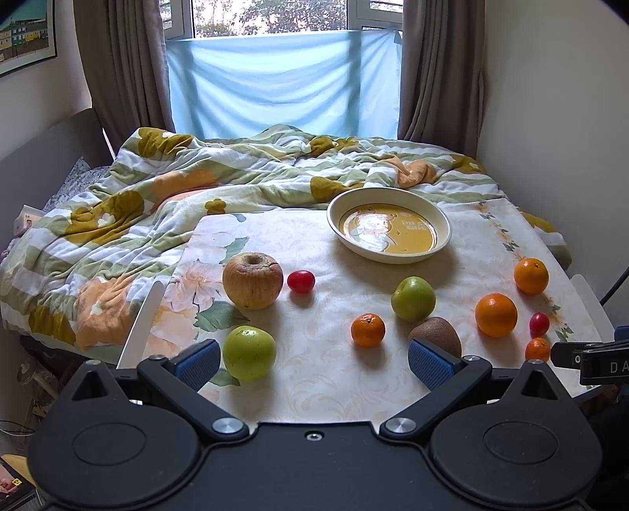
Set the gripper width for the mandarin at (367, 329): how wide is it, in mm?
36

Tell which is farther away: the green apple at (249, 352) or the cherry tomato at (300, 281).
cherry tomato

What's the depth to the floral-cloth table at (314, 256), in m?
0.413

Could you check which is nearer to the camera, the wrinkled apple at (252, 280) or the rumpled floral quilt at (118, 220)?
wrinkled apple

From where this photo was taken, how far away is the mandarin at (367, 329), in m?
0.291

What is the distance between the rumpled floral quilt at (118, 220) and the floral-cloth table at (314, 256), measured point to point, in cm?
79.7

